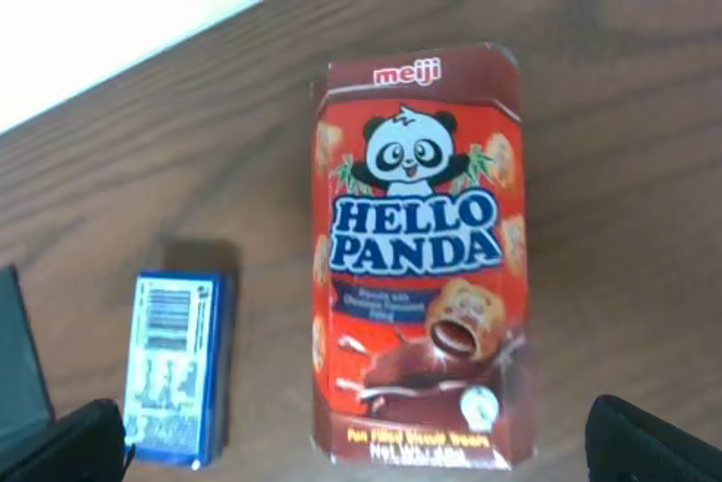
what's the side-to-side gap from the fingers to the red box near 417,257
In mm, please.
right by 23
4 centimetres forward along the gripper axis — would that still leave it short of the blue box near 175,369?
yes
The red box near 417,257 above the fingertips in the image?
yes
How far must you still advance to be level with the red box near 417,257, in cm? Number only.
7.4
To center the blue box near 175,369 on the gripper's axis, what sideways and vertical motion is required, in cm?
left by 7.0, down by 4.7
